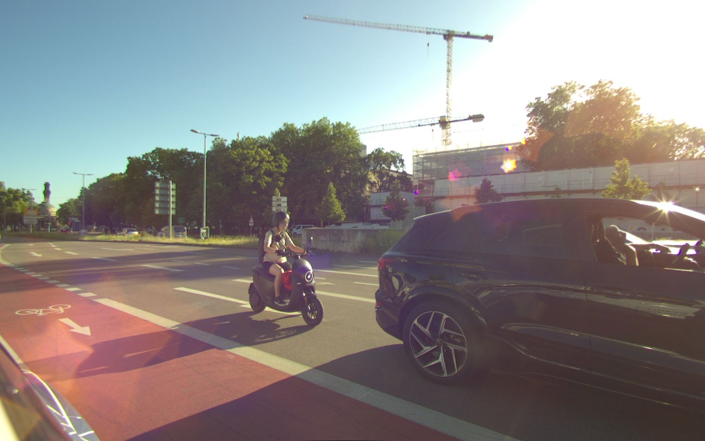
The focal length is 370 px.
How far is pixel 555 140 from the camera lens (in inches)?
2154

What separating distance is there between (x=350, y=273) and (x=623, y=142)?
184 feet

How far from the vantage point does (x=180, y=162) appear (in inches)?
3008

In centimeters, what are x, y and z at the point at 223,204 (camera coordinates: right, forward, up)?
(-2025, 5998, 240)

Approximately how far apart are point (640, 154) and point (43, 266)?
5832cm

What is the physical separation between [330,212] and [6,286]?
3194cm

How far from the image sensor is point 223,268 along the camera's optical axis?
1286cm

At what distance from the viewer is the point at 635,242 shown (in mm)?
3311

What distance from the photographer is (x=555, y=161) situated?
52.4 meters

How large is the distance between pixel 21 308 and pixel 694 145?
7351 cm

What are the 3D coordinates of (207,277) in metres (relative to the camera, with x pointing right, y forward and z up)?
(-4.10, 10.74, -1.65)

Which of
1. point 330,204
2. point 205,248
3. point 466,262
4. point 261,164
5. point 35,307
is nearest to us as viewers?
point 466,262

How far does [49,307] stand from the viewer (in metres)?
6.89

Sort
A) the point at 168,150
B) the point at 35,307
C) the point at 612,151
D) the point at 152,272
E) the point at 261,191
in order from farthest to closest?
the point at 168,150
the point at 261,191
the point at 612,151
the point at 152,272
the point at 35,307

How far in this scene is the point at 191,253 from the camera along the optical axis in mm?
20356

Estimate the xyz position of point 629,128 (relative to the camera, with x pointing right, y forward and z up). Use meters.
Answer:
(36.68, 47.53, 11.45)

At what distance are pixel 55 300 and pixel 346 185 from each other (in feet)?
237

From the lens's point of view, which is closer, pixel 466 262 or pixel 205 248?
pixel 466 262

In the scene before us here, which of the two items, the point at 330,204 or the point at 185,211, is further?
the point at 185,211

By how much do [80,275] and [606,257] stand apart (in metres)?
13.4

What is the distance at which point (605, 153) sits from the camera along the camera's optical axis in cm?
4842

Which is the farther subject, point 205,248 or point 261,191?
point 261,191

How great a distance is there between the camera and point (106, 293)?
8200mm
